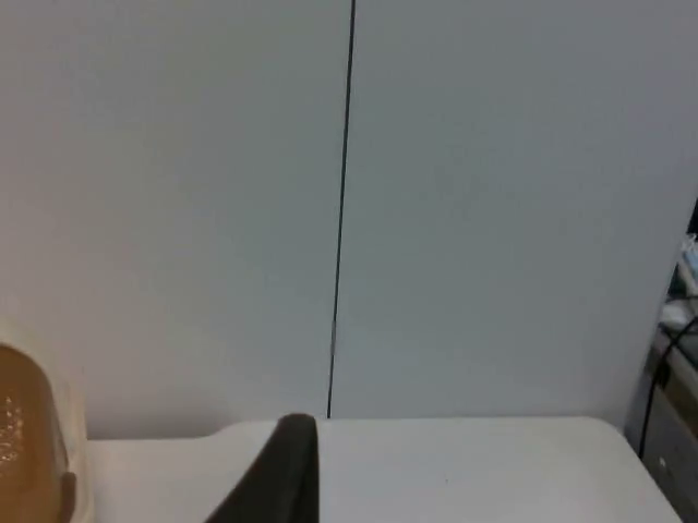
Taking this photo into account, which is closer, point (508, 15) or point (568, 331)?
point (508, 15)

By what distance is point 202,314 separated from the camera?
766 mm

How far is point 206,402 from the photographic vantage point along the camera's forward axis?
826 millimetres

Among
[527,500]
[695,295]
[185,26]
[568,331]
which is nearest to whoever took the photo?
[185,26]

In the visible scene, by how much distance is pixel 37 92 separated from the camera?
2.066 feet

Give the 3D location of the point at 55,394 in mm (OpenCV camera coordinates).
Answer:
(-244, 96, 560)

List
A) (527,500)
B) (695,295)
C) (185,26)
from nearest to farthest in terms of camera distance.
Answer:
(185,26), (527,500), (695,295)

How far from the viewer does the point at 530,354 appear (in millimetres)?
853

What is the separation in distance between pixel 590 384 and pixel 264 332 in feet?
1.441

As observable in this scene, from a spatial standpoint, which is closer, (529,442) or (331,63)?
(331,63)

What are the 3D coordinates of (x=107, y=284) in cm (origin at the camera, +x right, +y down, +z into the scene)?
(-26.3, 0.5, 73.2)

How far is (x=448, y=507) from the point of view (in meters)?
0.737

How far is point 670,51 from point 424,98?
25.2 cm

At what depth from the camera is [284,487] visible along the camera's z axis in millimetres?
86

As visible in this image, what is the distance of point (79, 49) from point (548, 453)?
689 millimetres

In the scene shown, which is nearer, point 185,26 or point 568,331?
point 185,26

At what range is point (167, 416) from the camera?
2.721ft

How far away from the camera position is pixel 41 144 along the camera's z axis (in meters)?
0.653

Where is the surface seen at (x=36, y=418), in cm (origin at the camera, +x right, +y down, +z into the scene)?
(-24.4, 10.9, 52.7)

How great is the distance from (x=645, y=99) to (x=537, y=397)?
398 mm

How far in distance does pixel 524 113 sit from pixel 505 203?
100 millimetres

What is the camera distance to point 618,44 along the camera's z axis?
667mm

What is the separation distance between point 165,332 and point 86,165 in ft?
0.689
